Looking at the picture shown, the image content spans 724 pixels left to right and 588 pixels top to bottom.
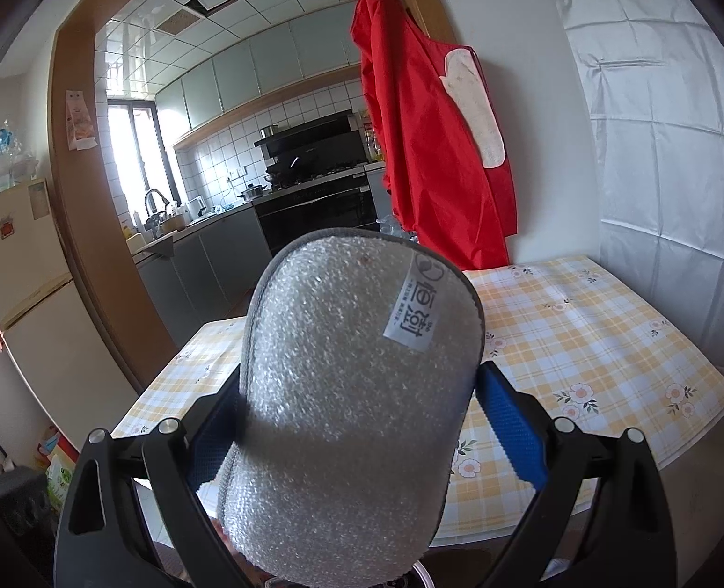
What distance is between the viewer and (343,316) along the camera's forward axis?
0.093 meters

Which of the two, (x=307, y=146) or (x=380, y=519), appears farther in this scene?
(x=307, y=146)

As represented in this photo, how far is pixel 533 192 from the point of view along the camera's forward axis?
0.589 meters

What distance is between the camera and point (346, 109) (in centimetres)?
217.9

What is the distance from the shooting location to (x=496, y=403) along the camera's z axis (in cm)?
9.1

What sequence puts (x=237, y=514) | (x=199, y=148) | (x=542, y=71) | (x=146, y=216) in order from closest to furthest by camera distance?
(x=237, y=514), (x=542, y=71), (x=146, y=216), (x=199, y=148)

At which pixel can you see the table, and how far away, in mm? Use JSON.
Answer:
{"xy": [575, 338], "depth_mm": 392}

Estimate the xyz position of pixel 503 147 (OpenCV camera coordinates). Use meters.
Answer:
(0.302, -0.313, 0.504)

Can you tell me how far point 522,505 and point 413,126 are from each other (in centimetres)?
69.8

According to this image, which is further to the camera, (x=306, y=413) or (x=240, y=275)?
(x=240, y=275)

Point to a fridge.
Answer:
(25, 277)

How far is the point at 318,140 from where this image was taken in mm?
2230

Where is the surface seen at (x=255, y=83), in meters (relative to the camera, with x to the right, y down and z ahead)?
(-0.905, -1.751, 1.821)

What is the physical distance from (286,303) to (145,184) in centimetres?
292.0

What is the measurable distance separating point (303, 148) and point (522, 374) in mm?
2464

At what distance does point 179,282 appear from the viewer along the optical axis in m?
1.560

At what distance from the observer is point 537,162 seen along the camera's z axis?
1.814 feet

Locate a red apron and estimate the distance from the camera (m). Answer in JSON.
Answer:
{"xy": [436, 151], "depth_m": 0.571}

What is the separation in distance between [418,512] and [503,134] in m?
0.714

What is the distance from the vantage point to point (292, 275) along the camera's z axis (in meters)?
0.098
